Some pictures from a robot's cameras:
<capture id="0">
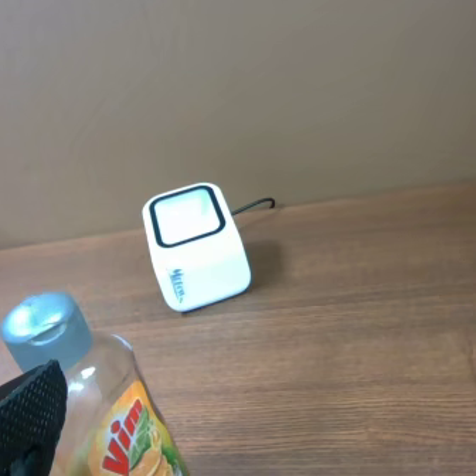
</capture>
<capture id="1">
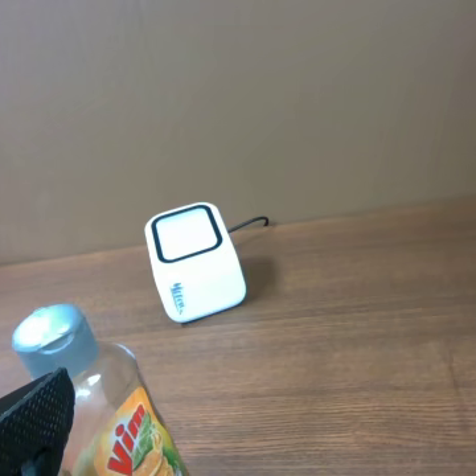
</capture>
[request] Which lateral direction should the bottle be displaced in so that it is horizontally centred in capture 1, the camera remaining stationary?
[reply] right
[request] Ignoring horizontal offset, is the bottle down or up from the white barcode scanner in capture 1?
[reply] down
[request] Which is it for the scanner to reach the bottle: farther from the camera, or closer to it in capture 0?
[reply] closer
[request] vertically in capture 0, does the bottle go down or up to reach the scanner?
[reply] up
